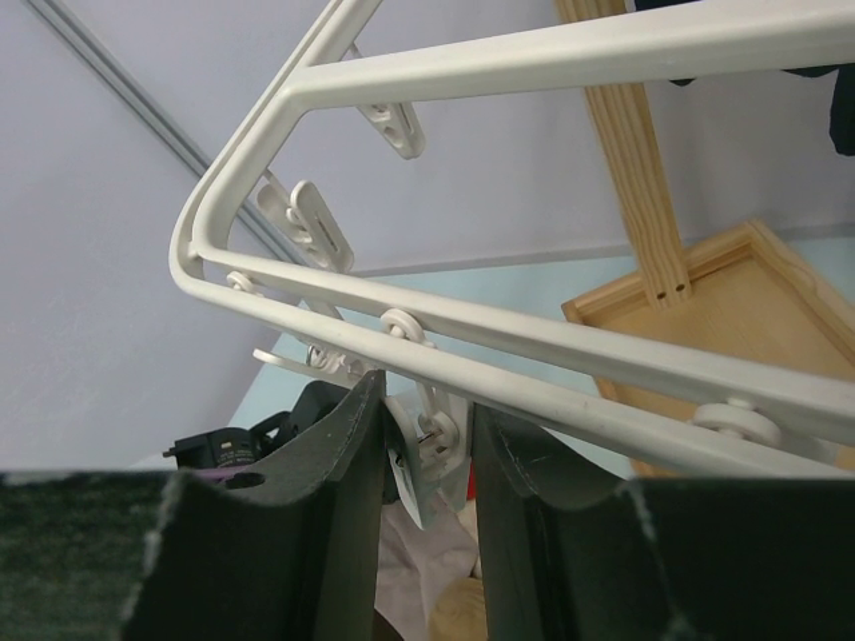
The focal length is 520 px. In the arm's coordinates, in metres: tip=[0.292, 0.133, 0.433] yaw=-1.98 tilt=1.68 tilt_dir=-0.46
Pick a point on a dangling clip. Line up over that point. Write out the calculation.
Dangling clip: pixel (448, 434)
Where the gripper would land: (429, 382)
Error right in the image ≈ 0.002 m
Error up in the image ≈ -0.014 m
Image right, in the arm's axes = (cos(yaw), sin(yaw)) = (cos(-1.98), sin(-1.98)) = (-0.398, -0.917)
Image up, in the arm's axes = (-sin(yaw), cos(yaw)) = (0.917, -0.398)
Move = error right × image right + error up × image up = 0.002 × (-0.398, -0.917) + (-0.014) × (0.917, -0.398) = (-0.014, 0.004) m
Goal = tip + move = (0.292, 0.133) + (-0.014, 0.004) = (0.278, 0.137) m
Length of the move = √((-0.014)² + 0.004²) = 0.015 m
Lined up before the move (within 0.02 m)? 0.015 < 0.02, so yes
